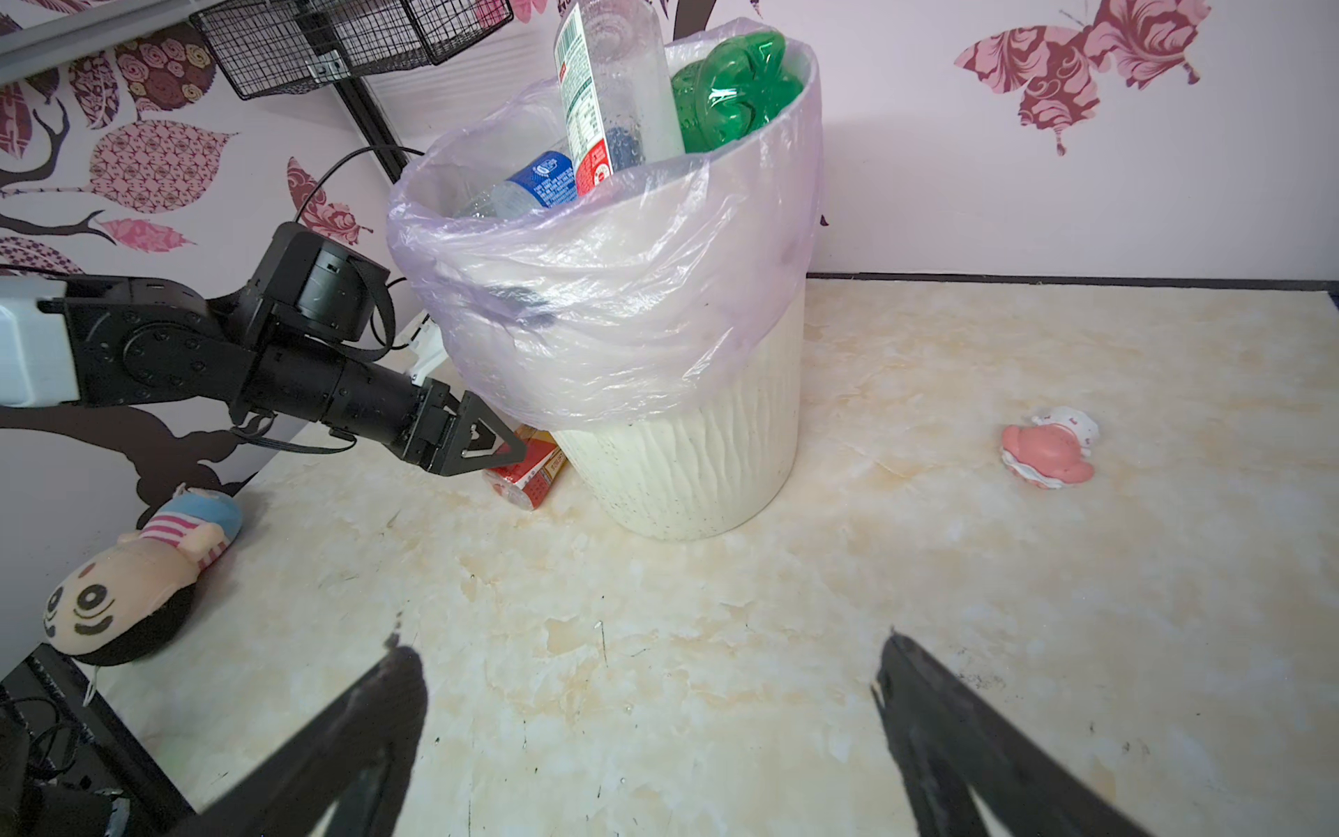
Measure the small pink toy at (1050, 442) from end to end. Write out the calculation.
True size ≈ 6.2 cm
Edges: (1050, 409), (1050, 488)
Size in the image = 488 - 409 = 79 px
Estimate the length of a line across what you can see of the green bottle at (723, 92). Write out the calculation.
True size ≈ 6.4 cm
Edges: (677, 112), (783, 68)
Size in the image = sqrt((783 - 677)^2 + (112 - 68)^2) = 115 px
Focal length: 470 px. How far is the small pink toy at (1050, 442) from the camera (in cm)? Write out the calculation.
Distance from the camera = focal length * true size / size in the image = 470 * 6.2 / 79 = 36.9 cm
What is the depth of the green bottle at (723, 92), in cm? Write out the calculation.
Distance from the camera = focal length * true size / size in the image = 470 * 6.4 / 115 = 26.2 cm
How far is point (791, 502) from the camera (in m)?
0.42
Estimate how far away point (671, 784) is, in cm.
31.4
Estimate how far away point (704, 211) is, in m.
0.20
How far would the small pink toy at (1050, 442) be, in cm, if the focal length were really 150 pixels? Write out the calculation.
Distance from the camera = focal length * true size / size in the image = 150 * 6.2 / 79 = 11.8 cm
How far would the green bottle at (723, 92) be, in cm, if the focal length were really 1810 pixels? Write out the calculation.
Distance from the camera = focal length * true size / size in the image = 1810 * 6.4 / 115 = 100.7 cm
